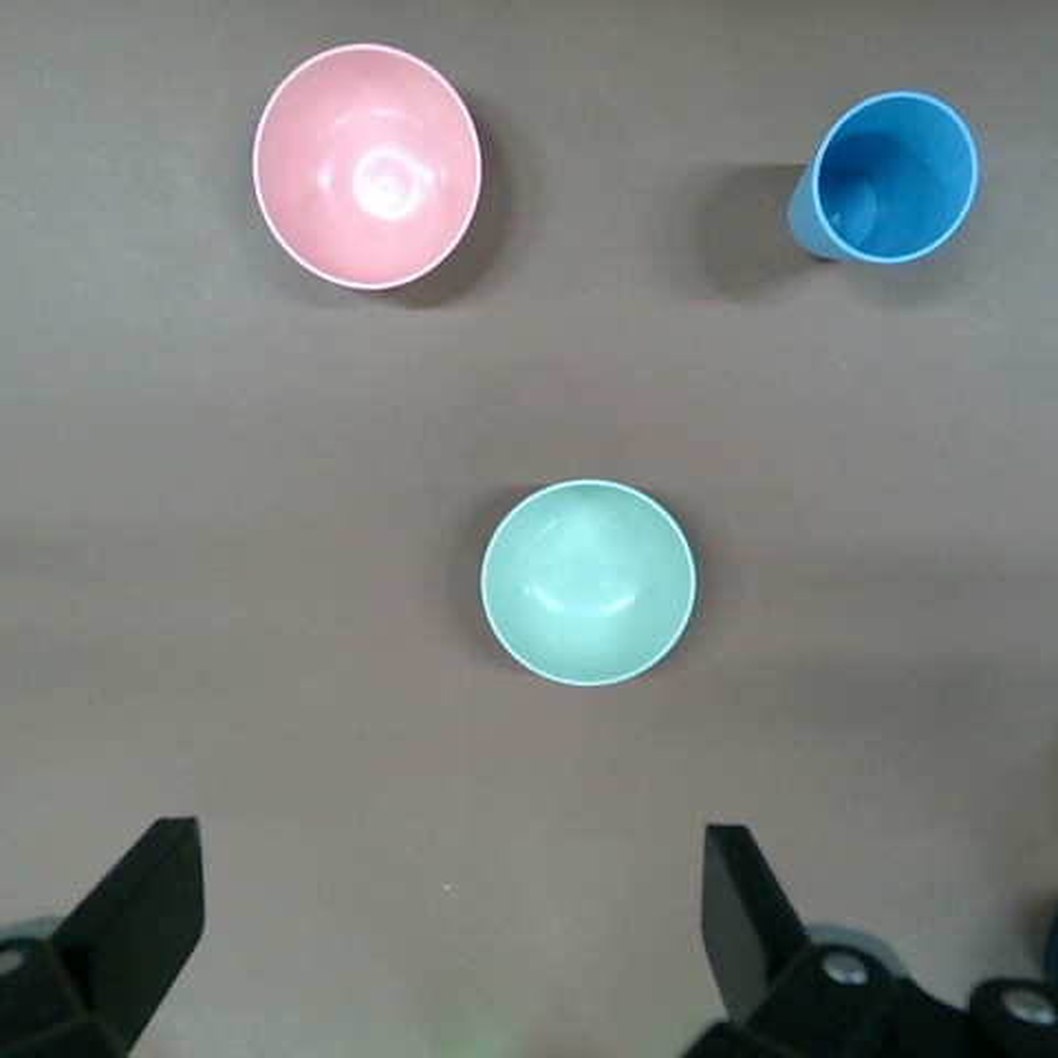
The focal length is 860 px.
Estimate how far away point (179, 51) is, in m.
0.540
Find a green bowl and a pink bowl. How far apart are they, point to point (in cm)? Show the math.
Green bowl: pixel (587, 567), depth ≈ 58.6 cm
Pink bowl: pixel (366, 155), depth ≈ 53.0 cm
Difference in the image plane ≈ 29.6 cm
Depth difference = 58.6 − 53.0 = 5.6 cm
Straight-line distance = √(difference in the image plane² + depth difference²) = √(29.6² + 5.6²) = 30.1 cm
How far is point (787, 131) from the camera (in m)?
0.526
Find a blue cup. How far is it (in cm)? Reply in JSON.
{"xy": [887, 192], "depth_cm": 51.6}
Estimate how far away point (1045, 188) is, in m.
0.523
